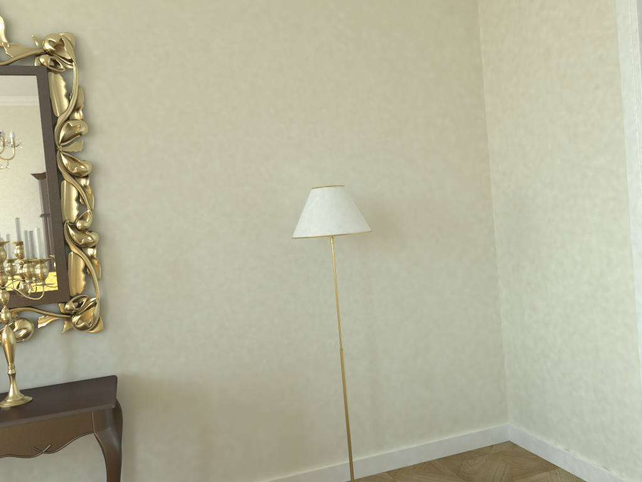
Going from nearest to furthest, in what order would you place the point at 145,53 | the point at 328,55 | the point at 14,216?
the point at 14,216, the point at 145,53, the point at 328,55

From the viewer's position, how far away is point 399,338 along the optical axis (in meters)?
3.09

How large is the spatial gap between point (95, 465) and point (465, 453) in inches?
77.9

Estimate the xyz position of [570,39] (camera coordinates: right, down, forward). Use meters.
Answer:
(1.18, -0.95, 2.62)

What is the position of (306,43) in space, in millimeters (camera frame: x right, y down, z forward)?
(-74, -1031, 2908)

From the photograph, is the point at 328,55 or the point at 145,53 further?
the point at 328,55

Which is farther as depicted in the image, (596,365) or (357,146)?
(357,146)

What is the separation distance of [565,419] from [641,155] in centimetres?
140

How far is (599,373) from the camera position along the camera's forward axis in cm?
264

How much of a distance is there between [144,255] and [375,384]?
1401mm

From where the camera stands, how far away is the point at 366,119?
3.02m

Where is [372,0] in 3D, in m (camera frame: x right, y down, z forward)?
(0.28, -1.31, 3.03)

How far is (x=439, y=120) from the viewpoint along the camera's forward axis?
10.4ft

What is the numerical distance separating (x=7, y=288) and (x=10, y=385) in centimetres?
44

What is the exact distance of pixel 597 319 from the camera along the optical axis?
8.60 ft

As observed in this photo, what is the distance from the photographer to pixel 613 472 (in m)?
2.61

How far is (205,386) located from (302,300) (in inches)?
25.3

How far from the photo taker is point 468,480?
2868mm

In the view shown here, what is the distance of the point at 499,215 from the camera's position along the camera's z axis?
3233mm

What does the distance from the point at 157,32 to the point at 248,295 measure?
53.0 inches

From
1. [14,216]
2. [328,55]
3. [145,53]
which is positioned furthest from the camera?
[328,55]

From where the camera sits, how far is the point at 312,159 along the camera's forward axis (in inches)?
115
